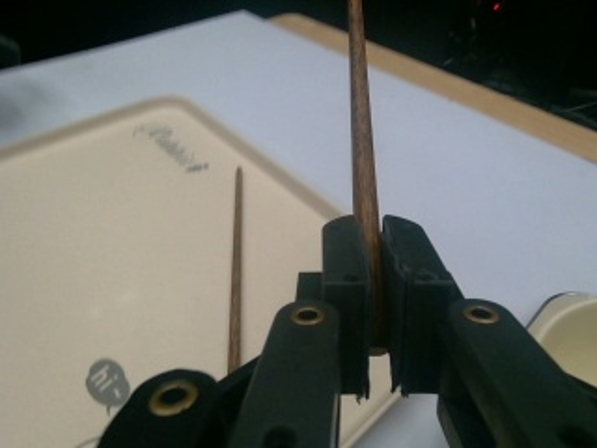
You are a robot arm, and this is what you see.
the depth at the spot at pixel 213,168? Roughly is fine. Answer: 36 cm
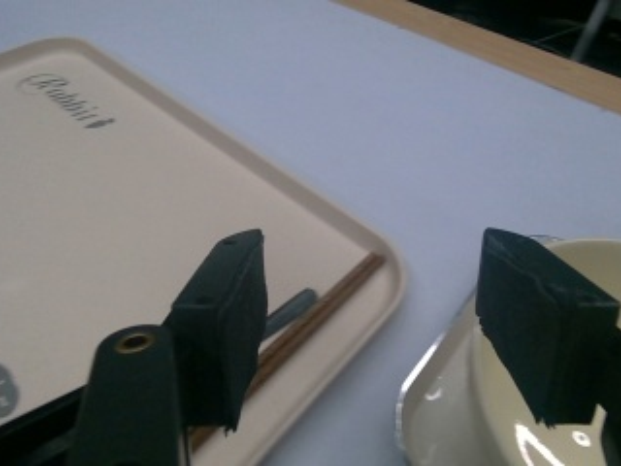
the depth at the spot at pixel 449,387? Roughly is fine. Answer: 19 cm
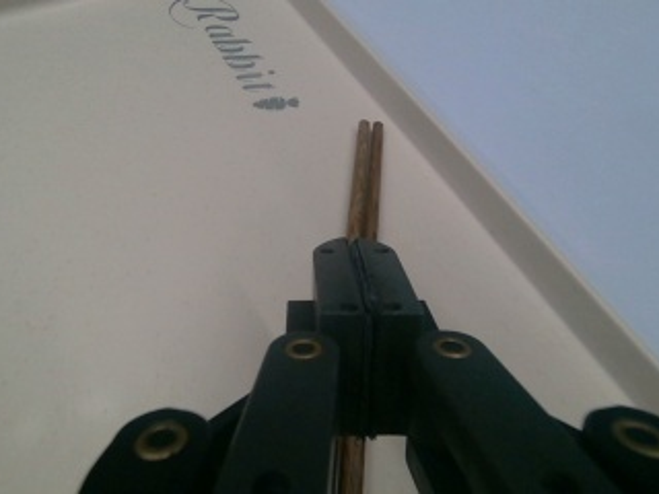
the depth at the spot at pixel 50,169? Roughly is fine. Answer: 17 cm
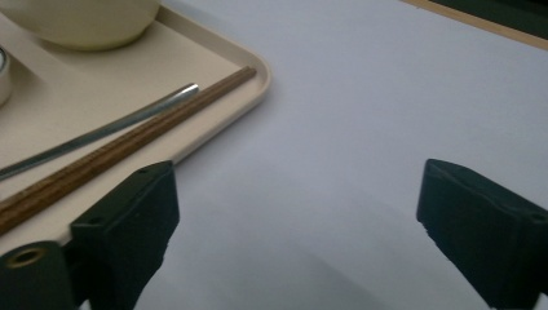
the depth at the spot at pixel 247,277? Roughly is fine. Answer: 12 cm
